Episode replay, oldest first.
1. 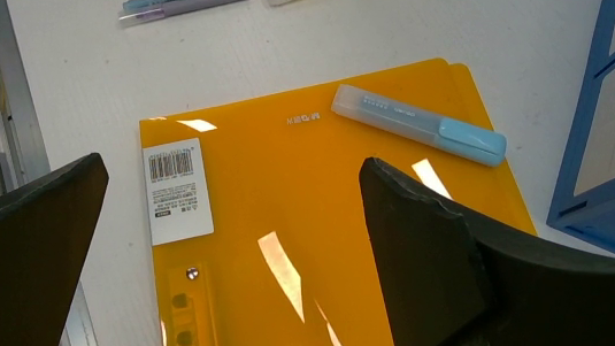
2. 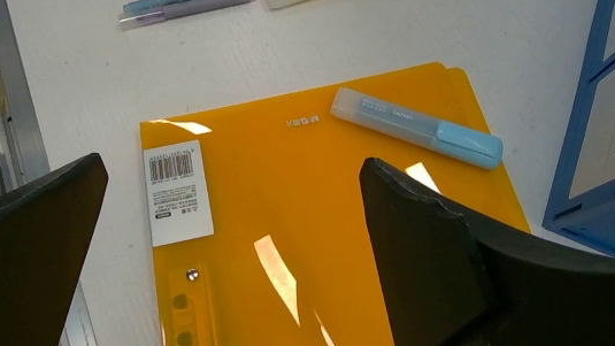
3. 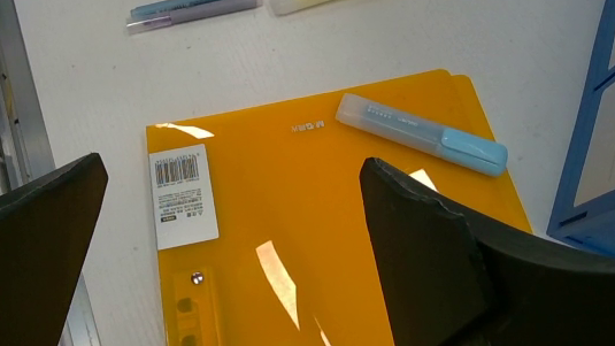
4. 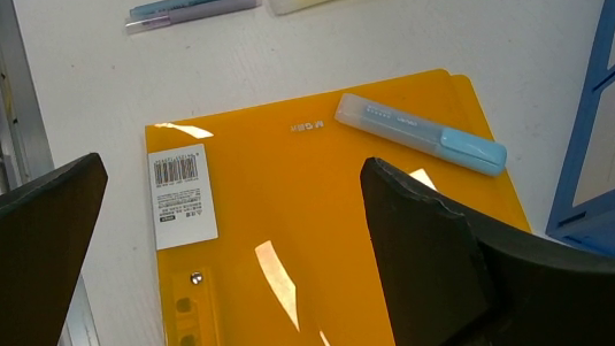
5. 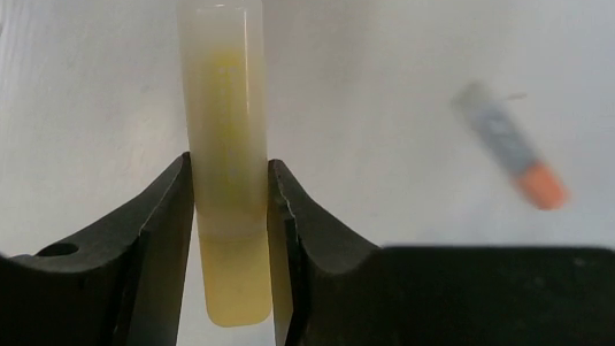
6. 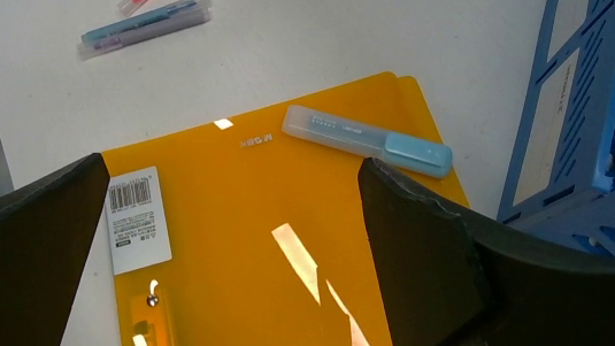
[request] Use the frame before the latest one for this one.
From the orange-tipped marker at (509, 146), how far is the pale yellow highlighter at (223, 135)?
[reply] 10.5 in
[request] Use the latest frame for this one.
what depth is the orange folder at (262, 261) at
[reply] 11.9 in
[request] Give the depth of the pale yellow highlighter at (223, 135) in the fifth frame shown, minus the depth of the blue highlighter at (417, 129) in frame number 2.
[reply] -7.1 in
